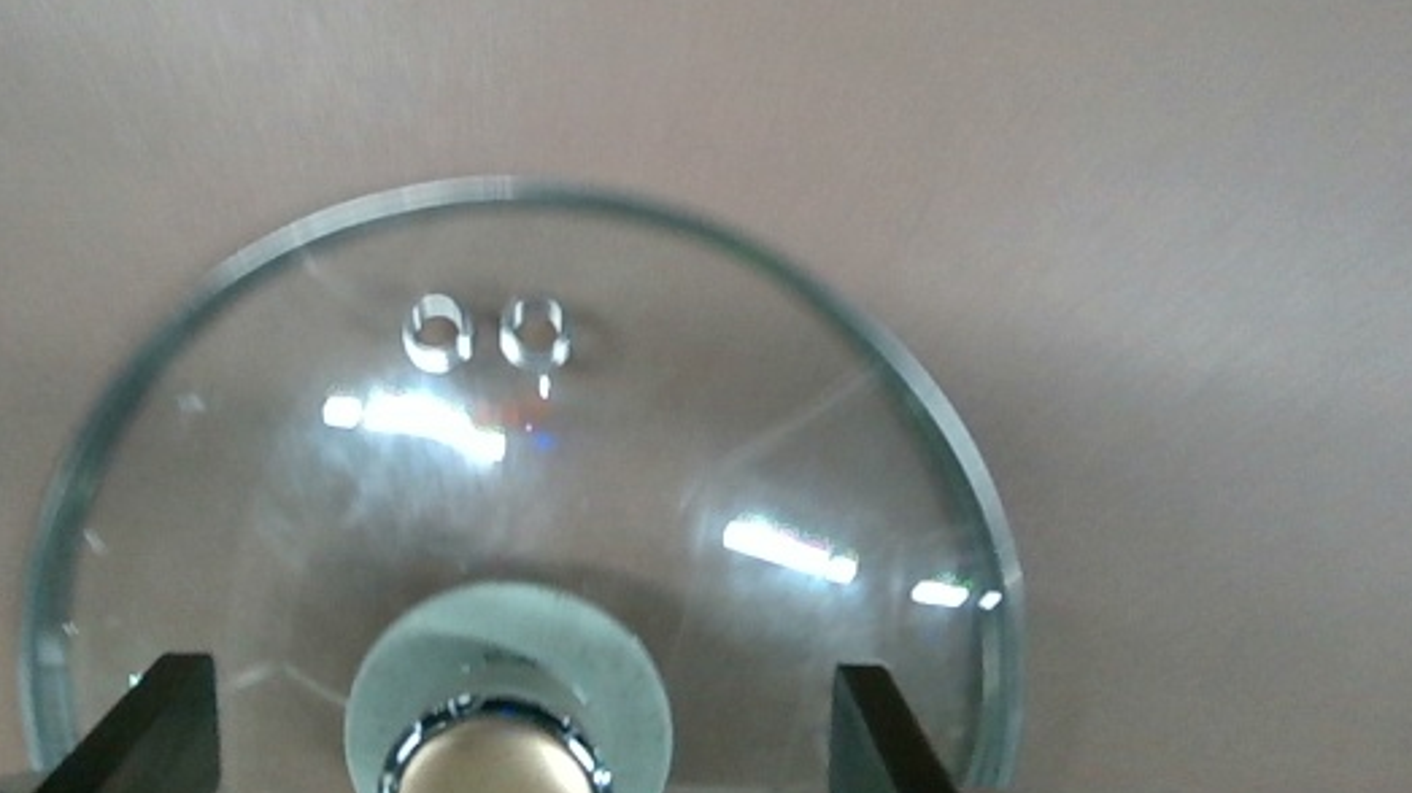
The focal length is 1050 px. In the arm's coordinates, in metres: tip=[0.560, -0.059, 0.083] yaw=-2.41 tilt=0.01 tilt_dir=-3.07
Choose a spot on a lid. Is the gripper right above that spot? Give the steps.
Lid: at (525, 489)
Going straight down, the gripper lands at: (540, 599)
Gap right in the image: about -0.005 m
Gap up in the image: about 0.014 m
Image right, in the arm's axes = (cos(yaw), sin(yaw)) = (cos(-2.41), sin(-2.41)) = (-0.744, -0.668)
Image up, in the arm's axes = (-sin(yaw), cos(yaw)) = (0.668, -0.744)
Move = gap right * image right + gap up * image up = -0.005 * (-0.744, -0.668) + 0.014 * (0.668, -0.744) = (0.013, -0.007) m
New position = tip + move = (0.560, -0.059) + (0.013, -0.007) = (0.573, -0.066) m
Length of the move = sqrt(0.013^2 + (-0.007)^2) = 0.015 m
Lined up (within 0.02 m)? 0.015 < 0.02, so yes
